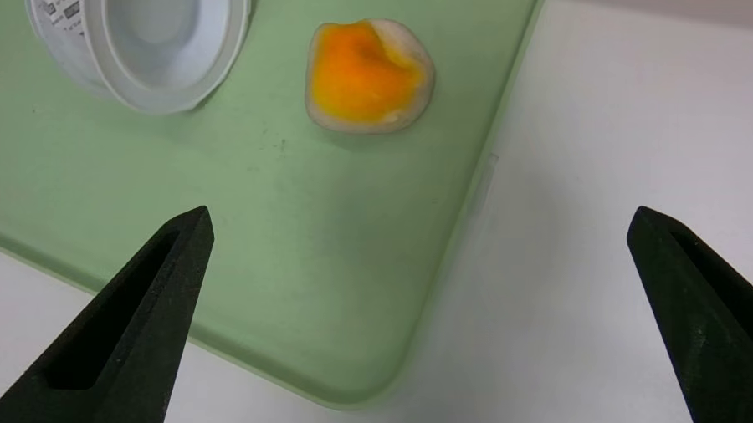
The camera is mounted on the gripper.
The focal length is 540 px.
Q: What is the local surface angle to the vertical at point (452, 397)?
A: Around 90°
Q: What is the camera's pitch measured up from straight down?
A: Around 21°
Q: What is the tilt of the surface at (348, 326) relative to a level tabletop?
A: Around 0°
